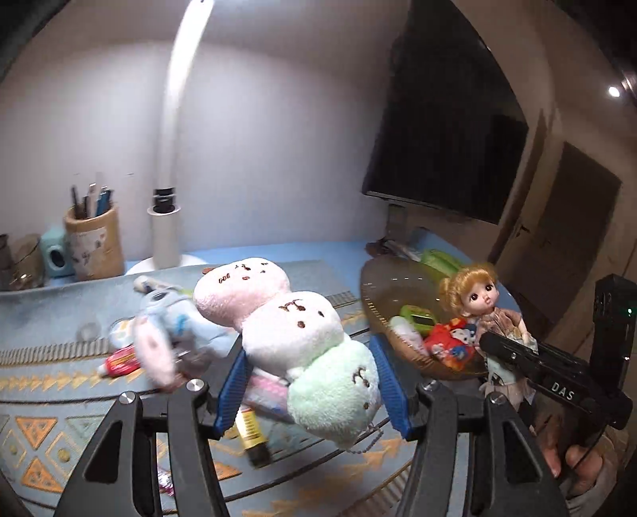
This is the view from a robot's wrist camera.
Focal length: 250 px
Looking at this photo, what's the depth of the point at <247, 163>? No need to be exact. Spell it out. three hundred ninety millimetres
Which would the camera see as farther away: the point at <290, 375> or the point at <464, 420>? the point at <290, 375>
Tell me the distance from the camera to the point at <224, 127>. No need to be exact. Spell it out. three hundred thirty millimetres
Need depth of the point at <268, 473> from the camera. No need to be exact. Spell it out. one hundred fifty-seven millimetres
How far back from the lens is the point at <327, 143>? No need to be exact. Spell it out. four hundred twenty-two millimetres
distance camera the point at <410, 164>
No need to be exact. Spell it out. four hundred twenty-one millimetres
How far off is the point at <224, 127> from the point at <268, 473>? No need to be exact. Spell it out. four hundred sixty-one millimetres
